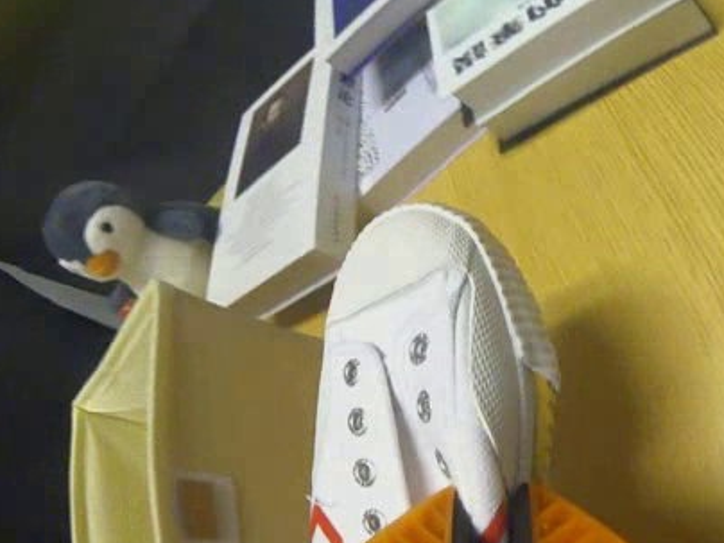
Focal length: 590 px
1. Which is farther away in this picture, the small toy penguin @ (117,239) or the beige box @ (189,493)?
The small toy penguin.
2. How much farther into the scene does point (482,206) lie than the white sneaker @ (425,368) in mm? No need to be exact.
231 mm.
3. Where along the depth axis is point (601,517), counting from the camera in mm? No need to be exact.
238 mm.
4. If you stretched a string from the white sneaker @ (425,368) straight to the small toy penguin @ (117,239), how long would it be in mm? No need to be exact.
464 mm.
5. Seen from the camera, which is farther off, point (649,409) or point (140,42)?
Point (140,42).
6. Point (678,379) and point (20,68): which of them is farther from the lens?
Point (20,68).
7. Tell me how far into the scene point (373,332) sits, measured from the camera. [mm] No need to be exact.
173 mm.
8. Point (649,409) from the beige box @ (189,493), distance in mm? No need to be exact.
209 mm.
